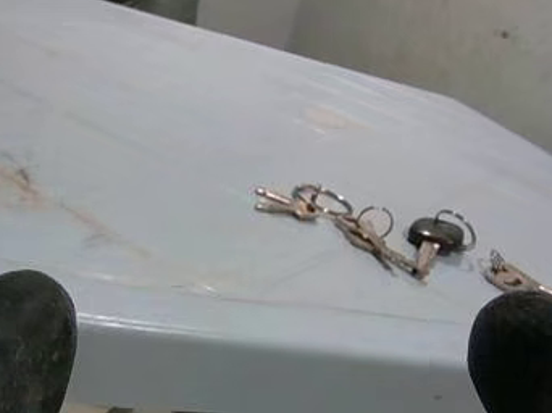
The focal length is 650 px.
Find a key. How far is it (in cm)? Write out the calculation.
Position in the image: (436, 237)
Edges: (421, 218), (445, 254)
Size in pixels = sqrt((445 - 421)**2 + (254 - 218)**2) = 43 px
True size ~ 2.9 cm
Depth = focal length * true size / size in pixels = 650 * 2.9 / 43 = 43.8 cm
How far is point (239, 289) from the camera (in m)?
0.31
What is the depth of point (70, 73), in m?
0.54
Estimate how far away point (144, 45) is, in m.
0.72
